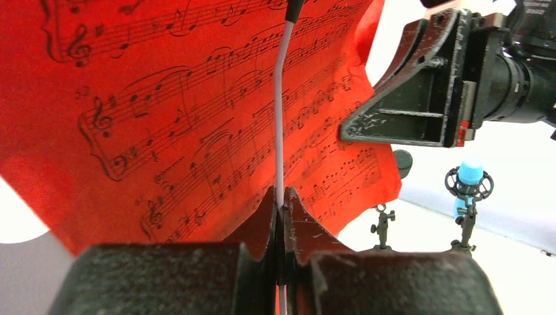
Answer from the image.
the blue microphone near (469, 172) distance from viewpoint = 604 millimeters
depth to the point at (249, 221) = 98 millimeters
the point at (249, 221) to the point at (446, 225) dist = 893 millimeters
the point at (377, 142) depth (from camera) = 215 millimeters
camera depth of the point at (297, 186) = 198 millimeters
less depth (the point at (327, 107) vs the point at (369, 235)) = the point at (327, 107)
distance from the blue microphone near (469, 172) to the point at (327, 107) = 546 millimeters
